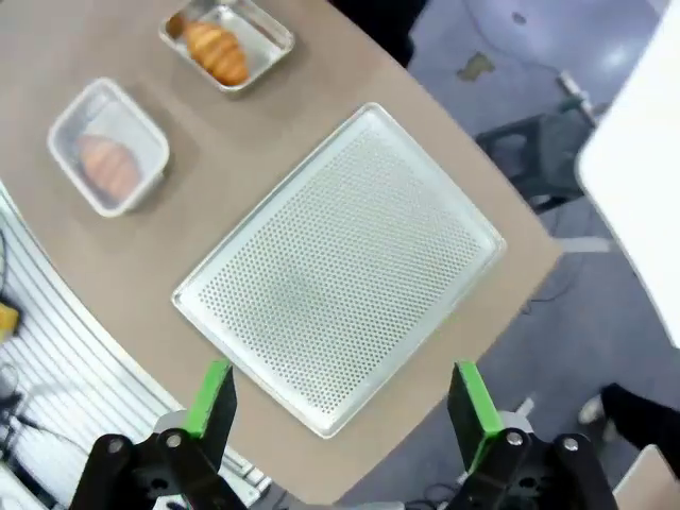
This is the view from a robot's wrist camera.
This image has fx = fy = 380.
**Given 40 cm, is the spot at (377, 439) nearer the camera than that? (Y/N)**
N

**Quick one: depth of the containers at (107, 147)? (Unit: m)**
Approximately 0.452 m

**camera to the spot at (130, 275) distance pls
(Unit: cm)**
Approximately 50.0 cm

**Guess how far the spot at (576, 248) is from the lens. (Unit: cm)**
Approximately 94.9 cm

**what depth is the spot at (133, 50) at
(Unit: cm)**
Approximately 49.0 cm

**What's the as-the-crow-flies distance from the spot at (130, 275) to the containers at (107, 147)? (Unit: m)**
Approximately 0.188 m

